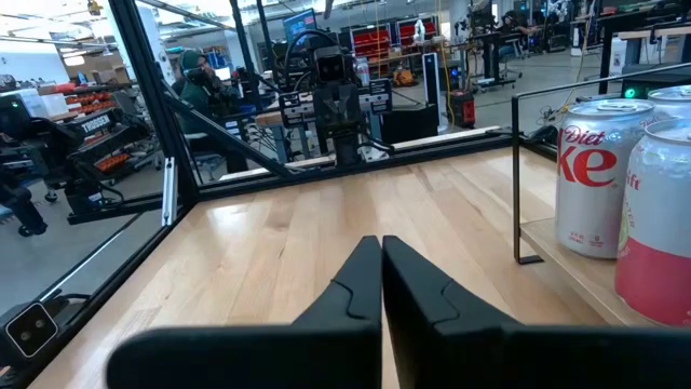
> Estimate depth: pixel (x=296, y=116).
approx. 0.599 meters
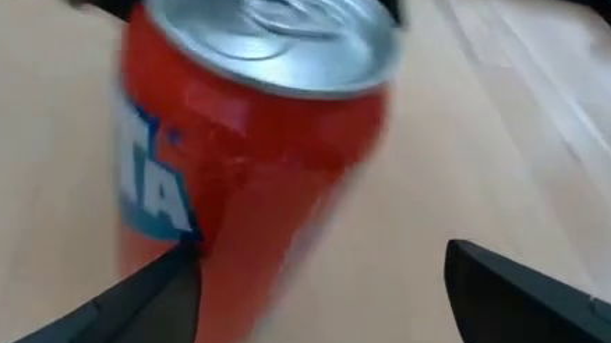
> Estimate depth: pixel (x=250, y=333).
approx. 0.175 meters
